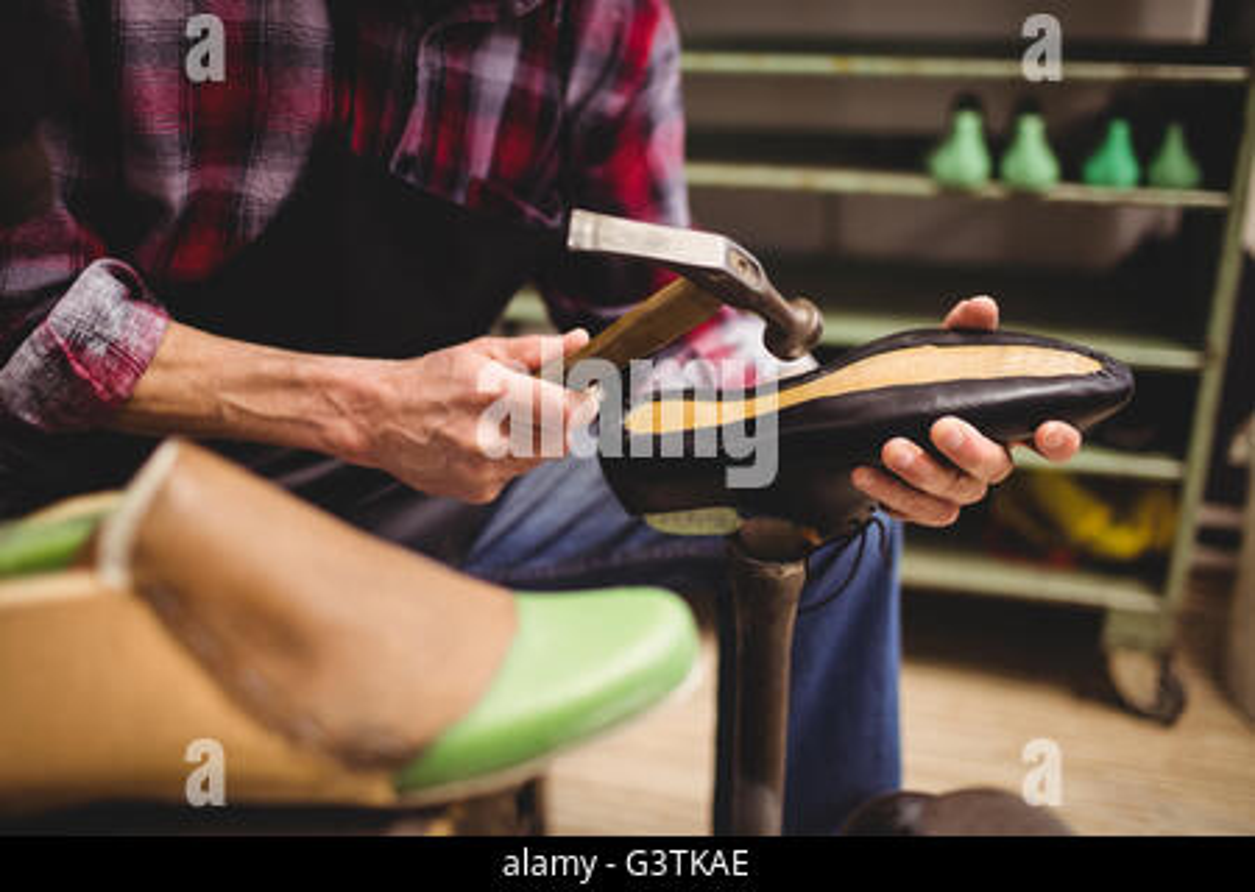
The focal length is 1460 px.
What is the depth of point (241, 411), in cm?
85.6
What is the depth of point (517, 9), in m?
0.972
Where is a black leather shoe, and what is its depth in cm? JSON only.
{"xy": [849, 425], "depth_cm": 74.0}
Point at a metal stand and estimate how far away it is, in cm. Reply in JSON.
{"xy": [757, 675], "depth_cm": 77.2}
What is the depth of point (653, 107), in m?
1.070
